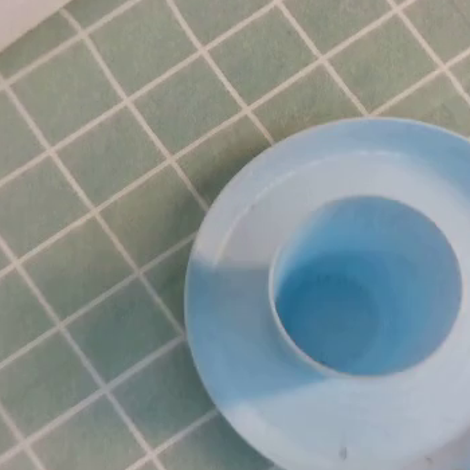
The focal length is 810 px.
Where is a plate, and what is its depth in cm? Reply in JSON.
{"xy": [243, 333], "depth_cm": 41.8}
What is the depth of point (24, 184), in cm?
44.2
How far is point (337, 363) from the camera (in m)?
0.417
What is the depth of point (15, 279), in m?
0.433
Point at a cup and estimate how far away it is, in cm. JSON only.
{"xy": [365, 286], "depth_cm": 42.1}
